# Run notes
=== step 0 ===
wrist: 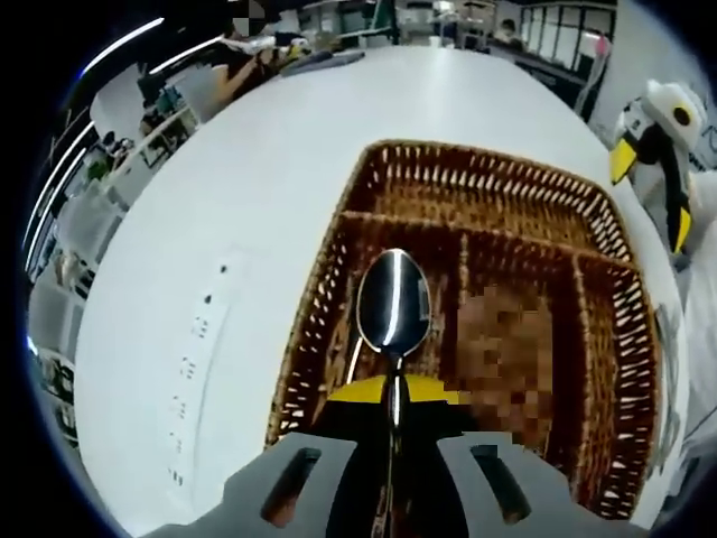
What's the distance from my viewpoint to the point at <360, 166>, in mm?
about 167mm

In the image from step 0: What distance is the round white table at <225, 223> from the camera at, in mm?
about 223mm

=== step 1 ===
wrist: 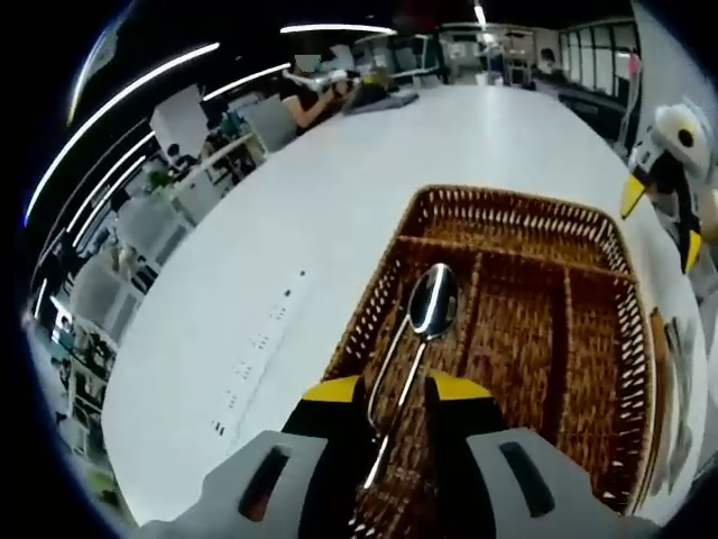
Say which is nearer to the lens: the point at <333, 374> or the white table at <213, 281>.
the point at <333, 374>

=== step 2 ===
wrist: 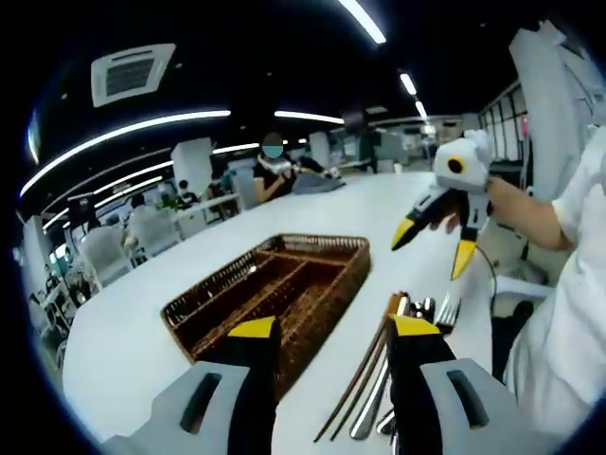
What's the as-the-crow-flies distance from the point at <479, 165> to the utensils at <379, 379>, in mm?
about 275mm

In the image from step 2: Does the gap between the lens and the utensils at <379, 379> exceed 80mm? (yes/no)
yes

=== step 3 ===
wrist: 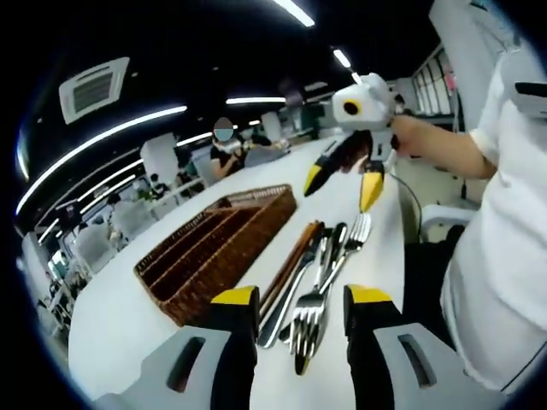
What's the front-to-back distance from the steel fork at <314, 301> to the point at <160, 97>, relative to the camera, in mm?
about 1942mm

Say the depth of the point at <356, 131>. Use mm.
about 243mm

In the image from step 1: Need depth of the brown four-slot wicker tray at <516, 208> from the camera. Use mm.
about 239mm

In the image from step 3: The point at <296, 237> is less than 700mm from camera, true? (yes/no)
yes

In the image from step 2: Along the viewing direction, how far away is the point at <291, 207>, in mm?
about 1007mm

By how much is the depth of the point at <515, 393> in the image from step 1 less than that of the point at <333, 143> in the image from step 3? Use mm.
114mm

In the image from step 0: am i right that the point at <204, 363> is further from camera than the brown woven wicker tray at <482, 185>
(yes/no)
no

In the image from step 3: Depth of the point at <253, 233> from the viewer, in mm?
about 278mm

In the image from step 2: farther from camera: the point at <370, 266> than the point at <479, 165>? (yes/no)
yes

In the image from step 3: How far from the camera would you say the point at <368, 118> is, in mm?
about 206mm

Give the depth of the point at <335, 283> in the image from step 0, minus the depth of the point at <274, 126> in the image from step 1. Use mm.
-908mm

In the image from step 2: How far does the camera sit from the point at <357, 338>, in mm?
about 221mm

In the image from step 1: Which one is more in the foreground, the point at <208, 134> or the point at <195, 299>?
the point at <195, 299>

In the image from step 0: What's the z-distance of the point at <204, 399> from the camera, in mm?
about 133mm

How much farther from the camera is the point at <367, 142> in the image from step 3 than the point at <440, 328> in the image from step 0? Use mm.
101mm

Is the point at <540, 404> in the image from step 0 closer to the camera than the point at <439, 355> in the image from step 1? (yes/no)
yes

